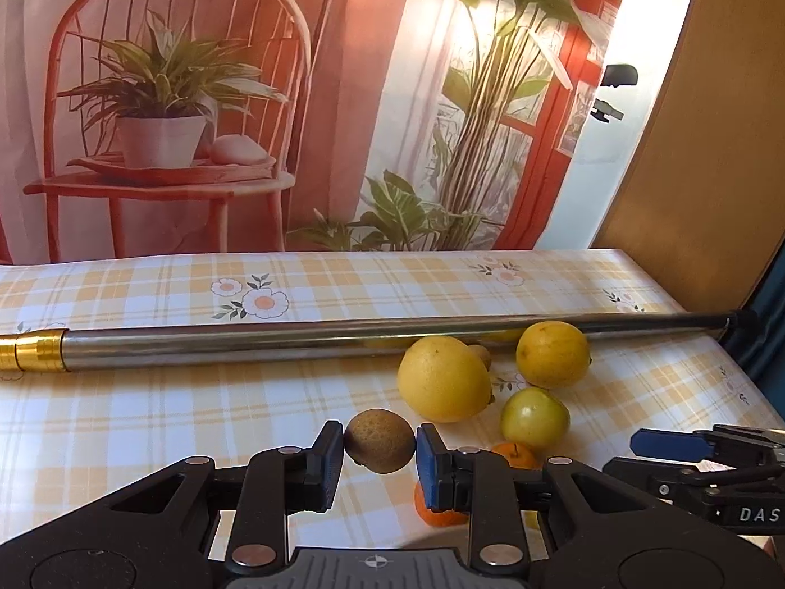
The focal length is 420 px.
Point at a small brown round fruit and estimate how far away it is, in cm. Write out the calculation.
Pixel: (379, 438)
Opposite edges: (366, 467), (394, 412)
Span in the image = sqrt((394 - 366)**2 + (467 - 412)**2) = 62 px
Actual span ~ 2.2 cm
Depth = focal length * actual span / span in the image = 420 * 2.2 / 62 = 14.9 cm
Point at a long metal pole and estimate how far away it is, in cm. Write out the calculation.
Pixel: (273, 339)
Opposite edges: (338, 320), (339, 356)
Span in the image = sqrt((339 - 338)**2 + (356 - 320)**2) = 36 px
Actual span ~ 2.6 cm
Depth = focal length * actual span / span in the image = 420 * 2.6 / 36 = 30.3 cm
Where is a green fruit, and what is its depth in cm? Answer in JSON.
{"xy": [535, 419], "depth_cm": 25.2}
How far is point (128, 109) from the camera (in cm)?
47.4
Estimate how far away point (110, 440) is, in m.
0.213
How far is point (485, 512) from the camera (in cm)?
7.4
